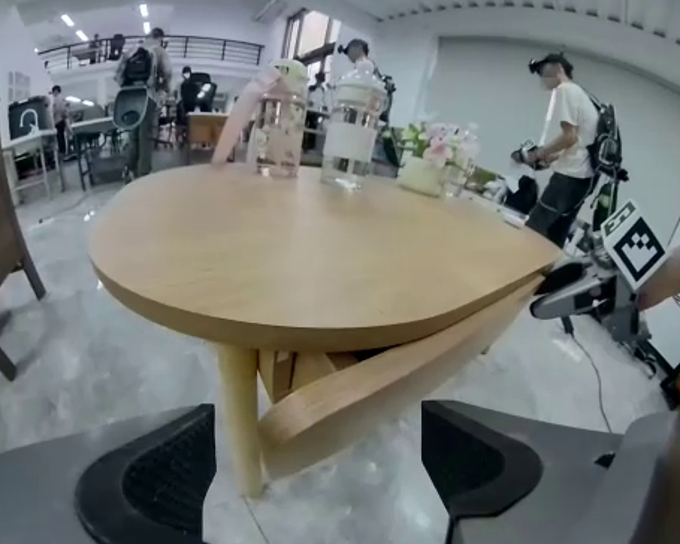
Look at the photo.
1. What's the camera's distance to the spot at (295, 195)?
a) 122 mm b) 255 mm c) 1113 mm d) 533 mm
b
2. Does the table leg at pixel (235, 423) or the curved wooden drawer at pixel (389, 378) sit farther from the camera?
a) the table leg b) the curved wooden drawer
a
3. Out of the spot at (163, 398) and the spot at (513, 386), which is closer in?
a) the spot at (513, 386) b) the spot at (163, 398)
b
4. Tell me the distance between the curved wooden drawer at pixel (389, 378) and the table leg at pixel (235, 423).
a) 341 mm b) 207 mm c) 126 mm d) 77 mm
b
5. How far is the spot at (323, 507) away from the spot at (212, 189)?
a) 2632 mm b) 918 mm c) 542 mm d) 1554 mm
c
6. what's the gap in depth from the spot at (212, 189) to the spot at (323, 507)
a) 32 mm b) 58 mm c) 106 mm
b
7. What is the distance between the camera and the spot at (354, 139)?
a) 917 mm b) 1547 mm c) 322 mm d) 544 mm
c
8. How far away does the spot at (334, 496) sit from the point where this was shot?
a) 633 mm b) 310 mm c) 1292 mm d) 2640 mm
b
